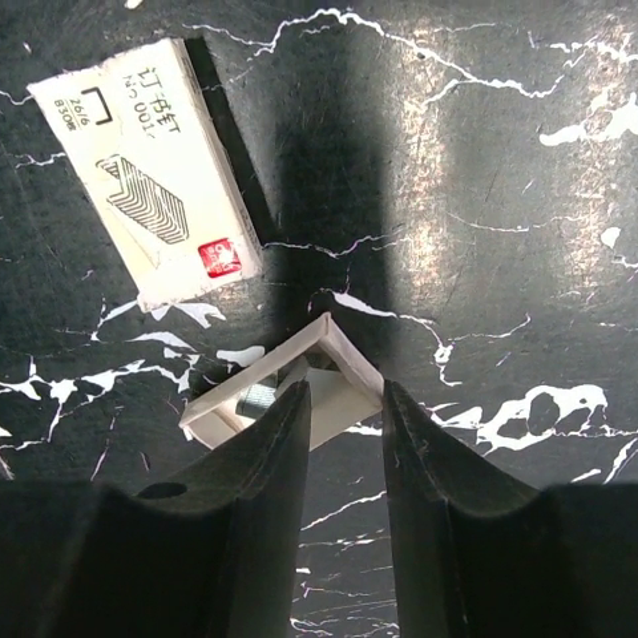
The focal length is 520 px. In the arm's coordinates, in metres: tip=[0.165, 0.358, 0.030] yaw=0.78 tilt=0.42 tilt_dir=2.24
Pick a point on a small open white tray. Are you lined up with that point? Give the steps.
Small open white tray: at (352, 366)
Going straight down, the gripper lands at: (345, 393)
Gap right in the image ≈ 0.001 m
Gap up in the image ≈ 0.008 m
Image right, in the arm's axes = (cos(yaw), sin(yaw)) = (cos(0.78), sin(0.78)) = (0.711, 0.703)
Image up, in the arm's axes = (-sin(yaw), cos(yaw)) = (-0.703, 0.711)
Move = gap right × image right + gap up × image up = 0.001 × (0.711, 0.703) + 0.008 × (-0.703, 0.711) = (-0.005, 0.006) m
Target = tip + move = (0.165, 0.358) + (-0.005, 0.006) = (0.160, 0.364) m
Distance to move = √((-0.005)² + 0.006²) = 0.008 m
Lined up (within 0.02 m)? 0.008 < 0.02, so yes
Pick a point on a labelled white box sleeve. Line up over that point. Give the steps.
Labelled white box sleeve: at (144, 186)
Going straight down, the gripper lands at: (345, 393)
Gap right in the image ≈ -0.045 m
Gap up in the image ≈ 0.060 m
Image right, in the arm's axes = (cos(yaw), sin(yaw)) = (cos(0.78), sin(0.78)) = (0.711, 0.703)
Image up, in the arm's axes = (-sin(yaw), cos(yaw)) = (-0.703, 0.711)
Move = gap right × image right + gap up × image up = -0.045 × (0.711, 0.703) + 0.060 × (-0.703, 0.711) = (-0.074, 0.011) m
Target = tip + move = (0.165, 0.358) + (-0.074, 0.011) = (0.091, 0.369) m
Distance to move = √((-0.074)² + 0.011²) = 0.075 m
Lined up to begin with (within 0.02 m)? 0.075 ≥ 0.02, so no
